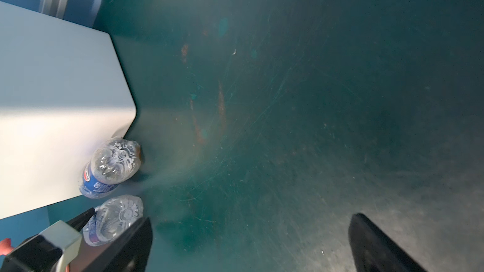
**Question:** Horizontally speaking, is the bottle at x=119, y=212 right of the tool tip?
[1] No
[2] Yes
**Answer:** [1] No

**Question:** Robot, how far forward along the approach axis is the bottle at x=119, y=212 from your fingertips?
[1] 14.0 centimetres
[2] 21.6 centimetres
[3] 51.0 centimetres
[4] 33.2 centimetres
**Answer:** [1] 14.0 centimetres

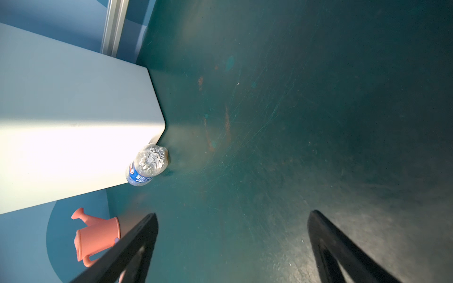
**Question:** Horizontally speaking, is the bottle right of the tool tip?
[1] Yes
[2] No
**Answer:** [2] No

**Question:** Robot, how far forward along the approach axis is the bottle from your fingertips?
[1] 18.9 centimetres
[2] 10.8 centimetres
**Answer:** [1] 18.9 centimetres

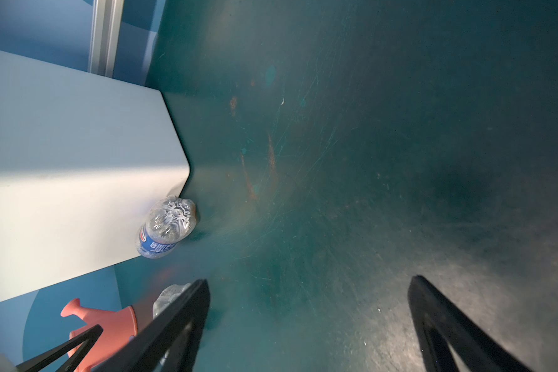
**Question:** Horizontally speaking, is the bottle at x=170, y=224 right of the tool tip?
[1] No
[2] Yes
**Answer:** [1] No

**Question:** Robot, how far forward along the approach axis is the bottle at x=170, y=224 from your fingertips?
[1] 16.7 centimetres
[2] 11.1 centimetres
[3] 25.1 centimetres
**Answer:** [1] 16.7 centimetres

